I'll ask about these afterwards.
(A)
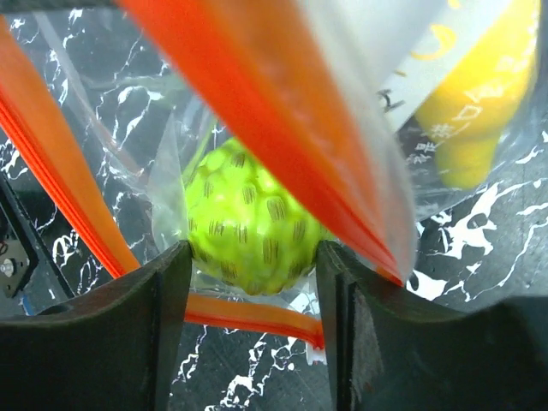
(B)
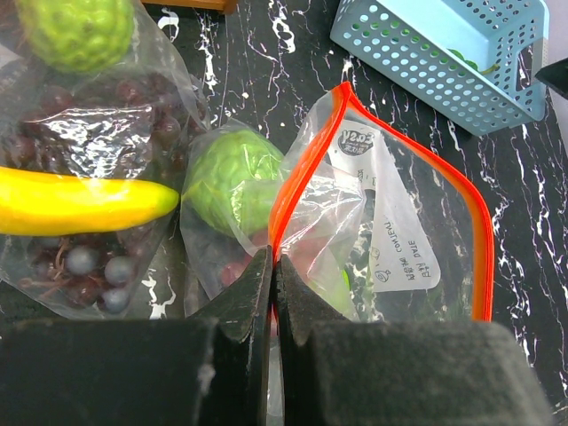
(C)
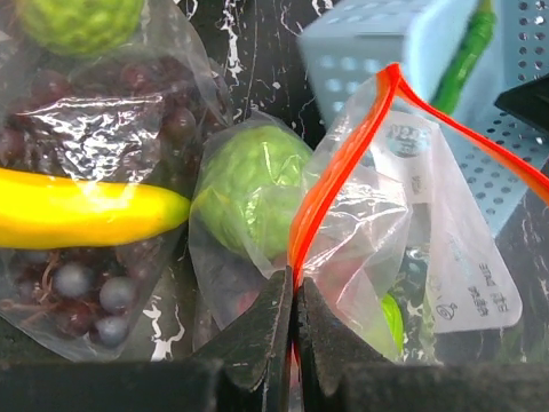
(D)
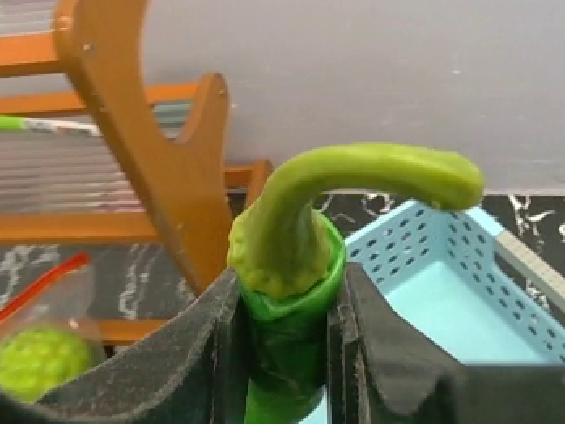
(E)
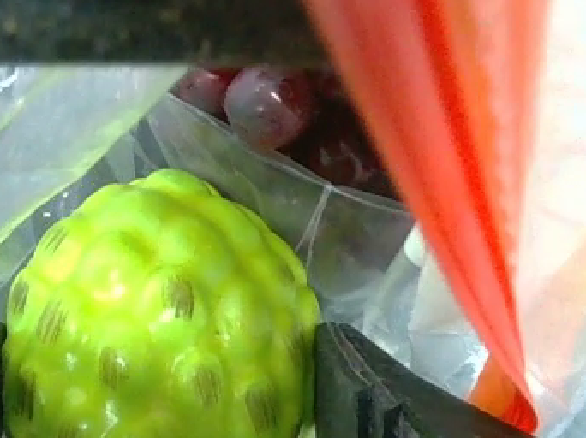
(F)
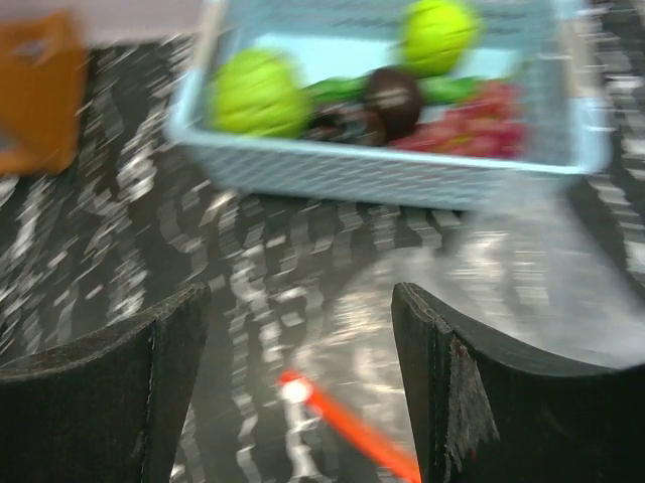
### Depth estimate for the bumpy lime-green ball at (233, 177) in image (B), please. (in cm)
It's roughly 22.5 centimeters from the lens.

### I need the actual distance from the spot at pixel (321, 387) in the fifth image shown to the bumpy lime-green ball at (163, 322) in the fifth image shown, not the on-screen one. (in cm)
approx 3.6 centimeters

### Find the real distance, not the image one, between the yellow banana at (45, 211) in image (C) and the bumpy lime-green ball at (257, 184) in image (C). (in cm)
Straight line: 10.3 centimeters.

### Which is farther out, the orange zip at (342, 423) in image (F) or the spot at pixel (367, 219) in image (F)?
The spot at pixel (367, 219) in image (F).

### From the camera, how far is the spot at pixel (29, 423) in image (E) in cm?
Approximately 11.9 centimeters.

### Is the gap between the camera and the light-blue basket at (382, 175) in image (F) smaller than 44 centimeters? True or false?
True.

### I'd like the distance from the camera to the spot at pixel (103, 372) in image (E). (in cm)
That's 11.4 centimeters.

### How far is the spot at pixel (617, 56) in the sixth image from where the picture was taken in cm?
It's about 39.7 centimeters away.

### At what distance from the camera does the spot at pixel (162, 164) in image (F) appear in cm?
Approximately 36.7 centimeters.

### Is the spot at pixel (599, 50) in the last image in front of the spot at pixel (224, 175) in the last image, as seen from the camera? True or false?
False.

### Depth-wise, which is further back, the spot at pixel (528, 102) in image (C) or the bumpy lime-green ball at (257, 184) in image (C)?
Looks like the spot at pixel (528, 102) in image (C).

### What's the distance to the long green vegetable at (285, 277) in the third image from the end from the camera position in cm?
Around 11.8 centimeters.

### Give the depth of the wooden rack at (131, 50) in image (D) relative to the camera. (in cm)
Approximately 33.9 centimeters.

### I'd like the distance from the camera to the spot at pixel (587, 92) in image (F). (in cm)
Its depth is about 27.8 centimeters.

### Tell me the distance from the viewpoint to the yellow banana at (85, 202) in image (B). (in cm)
20.6 centimeters.

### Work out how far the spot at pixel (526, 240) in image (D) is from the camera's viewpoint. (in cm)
About 51.9 centimeters.

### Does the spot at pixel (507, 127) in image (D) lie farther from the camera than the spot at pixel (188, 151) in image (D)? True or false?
True.

